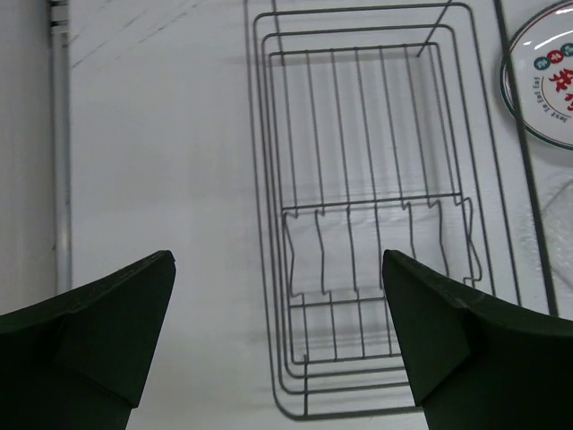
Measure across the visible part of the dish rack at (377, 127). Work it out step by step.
Real size ≈ 33.5 cm
Edges: (258, 211), (535, 191)
Apparent size = √((535 - 258)² + (211 - 191)²) = 278 px
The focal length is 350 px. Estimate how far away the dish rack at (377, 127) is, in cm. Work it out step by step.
Depth = focal length × real size / apparent size = 350 × 33.5 / 278 = 42.2 cm
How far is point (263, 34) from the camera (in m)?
0.447
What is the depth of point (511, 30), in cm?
45.5
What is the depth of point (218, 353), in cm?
39.4
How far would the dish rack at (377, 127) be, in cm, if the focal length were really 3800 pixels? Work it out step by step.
Depth = focal length × real size / apparent size = 3800 × 33.5 / 278 = 457.9 cm
